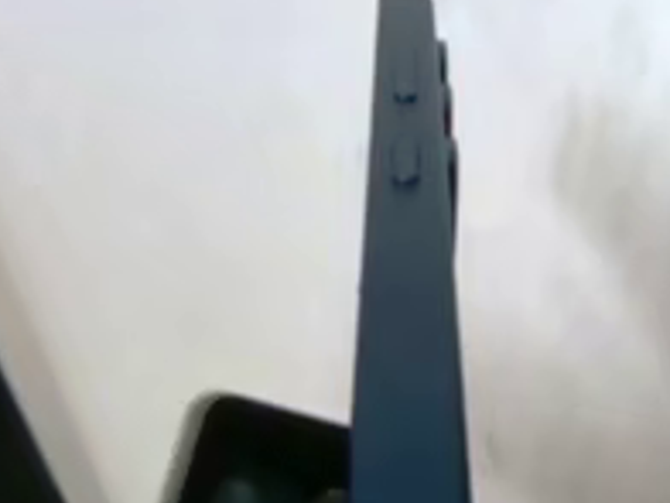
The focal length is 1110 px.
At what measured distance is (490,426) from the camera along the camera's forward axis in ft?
1.83

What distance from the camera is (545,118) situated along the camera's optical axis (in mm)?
433

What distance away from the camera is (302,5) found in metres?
0.38

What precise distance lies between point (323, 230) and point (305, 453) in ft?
0.71

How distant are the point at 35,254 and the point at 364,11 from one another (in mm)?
151

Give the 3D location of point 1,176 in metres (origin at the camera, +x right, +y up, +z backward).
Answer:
(-0.114, 0.025, -0.397)

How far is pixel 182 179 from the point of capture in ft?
1.36

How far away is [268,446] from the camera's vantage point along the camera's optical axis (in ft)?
0.77

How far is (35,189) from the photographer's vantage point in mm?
405

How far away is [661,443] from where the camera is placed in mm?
611

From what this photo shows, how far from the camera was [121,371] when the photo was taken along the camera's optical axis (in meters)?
0.47

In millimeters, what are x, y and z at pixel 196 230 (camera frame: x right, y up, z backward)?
(-51, 7, -431)

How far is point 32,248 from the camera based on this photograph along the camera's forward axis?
42.1cm

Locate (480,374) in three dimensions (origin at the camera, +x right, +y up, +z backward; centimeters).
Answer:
(7.1, -6.0, -53.0)
